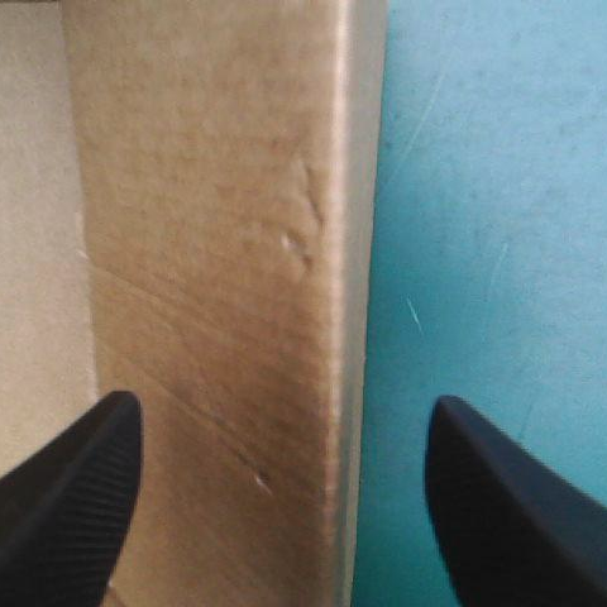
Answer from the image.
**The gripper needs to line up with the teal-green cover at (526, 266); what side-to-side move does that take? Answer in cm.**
7.7 cm to the right.

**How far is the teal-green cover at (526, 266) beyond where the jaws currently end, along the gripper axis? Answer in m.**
0.082 m.

